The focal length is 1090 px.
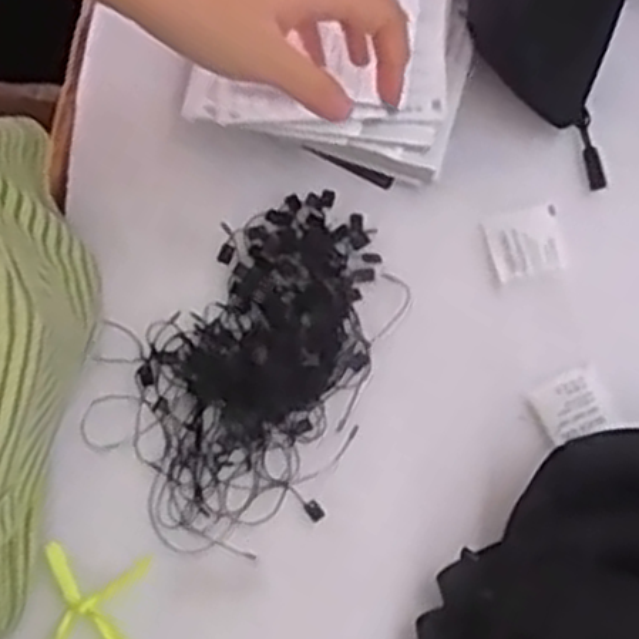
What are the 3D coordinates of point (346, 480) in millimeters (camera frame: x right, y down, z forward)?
(14, 83, 557)

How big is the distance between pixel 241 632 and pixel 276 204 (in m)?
0.231

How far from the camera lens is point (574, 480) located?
510 mm

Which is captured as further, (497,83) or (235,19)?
(497,83)

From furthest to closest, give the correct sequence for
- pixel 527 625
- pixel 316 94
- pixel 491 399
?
1. pixel 491 399
2. pixel 316 94
3. pixel 527 625

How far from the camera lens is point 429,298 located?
1.929 ft

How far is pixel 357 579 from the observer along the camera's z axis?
0.540 m

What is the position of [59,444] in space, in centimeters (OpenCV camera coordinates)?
(-13.2, 6.4, 56.0)

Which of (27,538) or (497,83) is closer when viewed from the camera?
(27,538)

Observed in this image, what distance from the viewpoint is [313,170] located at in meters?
0.613

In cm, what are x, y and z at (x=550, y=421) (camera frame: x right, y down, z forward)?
(12.0, 5.3, 56.1)

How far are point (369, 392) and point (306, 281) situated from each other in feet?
0.228

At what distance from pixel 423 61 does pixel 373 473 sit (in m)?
0.223

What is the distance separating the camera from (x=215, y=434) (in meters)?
0.566

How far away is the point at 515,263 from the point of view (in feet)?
1.938

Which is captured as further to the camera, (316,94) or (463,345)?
(463,345)

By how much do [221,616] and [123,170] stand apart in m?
0.248

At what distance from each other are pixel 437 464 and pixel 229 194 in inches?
7.35

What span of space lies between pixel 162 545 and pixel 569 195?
0.948 ft

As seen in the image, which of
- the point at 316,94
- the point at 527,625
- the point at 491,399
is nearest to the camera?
the point at 527,625

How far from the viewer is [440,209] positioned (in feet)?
1.978

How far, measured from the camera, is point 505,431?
0.564m

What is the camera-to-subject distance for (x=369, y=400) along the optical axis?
0.570 m
